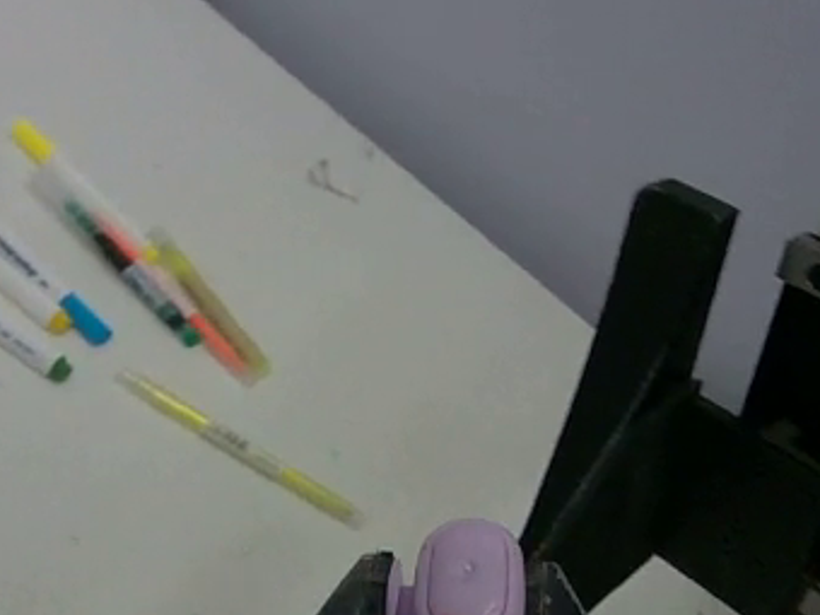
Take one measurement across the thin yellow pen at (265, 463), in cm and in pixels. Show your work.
True size ≈ 14.9 cm
Endpoints: (119, 374), (358, 520)
Size in pixels = √((358 − 119)² + (520 − 374)²) = 280 px
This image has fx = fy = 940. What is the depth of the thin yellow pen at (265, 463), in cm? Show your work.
Depth = focal length × true size ÷ size in pixels = 940 × 14.9 ÷ 280 = 50.0 cm
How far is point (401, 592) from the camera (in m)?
0.12
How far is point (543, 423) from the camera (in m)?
0.68
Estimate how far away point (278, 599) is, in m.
0.47
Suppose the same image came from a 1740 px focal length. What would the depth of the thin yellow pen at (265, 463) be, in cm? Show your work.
Depth = focal length × true size ÷ size in pixels = 1740 × 14.9 ÷ 280 = 92.6 cm
